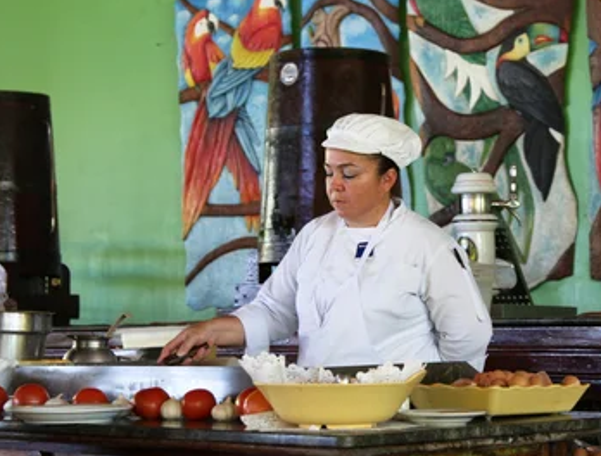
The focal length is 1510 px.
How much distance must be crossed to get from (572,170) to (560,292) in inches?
21.2

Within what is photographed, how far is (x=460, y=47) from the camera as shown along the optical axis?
22.7 ft

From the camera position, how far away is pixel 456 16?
6961 millimetres

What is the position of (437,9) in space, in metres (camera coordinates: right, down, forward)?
(0.64, -1.01, 7.03)

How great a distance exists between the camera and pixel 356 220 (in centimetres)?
411

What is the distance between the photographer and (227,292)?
7688 mm

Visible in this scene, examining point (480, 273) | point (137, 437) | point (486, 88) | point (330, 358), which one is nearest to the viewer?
point (137, 437)

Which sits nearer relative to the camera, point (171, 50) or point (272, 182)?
point (272, 182)

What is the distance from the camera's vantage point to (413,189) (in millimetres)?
7064

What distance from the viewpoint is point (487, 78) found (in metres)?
6.83

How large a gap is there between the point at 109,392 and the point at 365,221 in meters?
0.84

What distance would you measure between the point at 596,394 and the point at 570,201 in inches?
68.0

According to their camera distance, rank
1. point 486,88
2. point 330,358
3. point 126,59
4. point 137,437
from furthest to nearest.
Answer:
point 126,59 → point 486,88 → point 330,358 → point 137,437

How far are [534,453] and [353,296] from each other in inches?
33.4

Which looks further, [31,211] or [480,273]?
[31,211]

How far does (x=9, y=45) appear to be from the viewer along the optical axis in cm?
850

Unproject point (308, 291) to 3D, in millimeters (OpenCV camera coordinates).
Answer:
(22, 176, 4197)

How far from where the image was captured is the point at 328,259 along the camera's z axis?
13.6 ft

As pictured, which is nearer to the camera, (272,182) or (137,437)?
(137,437)

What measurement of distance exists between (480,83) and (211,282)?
1815 mm

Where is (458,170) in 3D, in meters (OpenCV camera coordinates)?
(0.72, -0.26, 6.89)

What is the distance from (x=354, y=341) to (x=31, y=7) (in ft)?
16.2

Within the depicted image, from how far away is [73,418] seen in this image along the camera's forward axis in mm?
3349
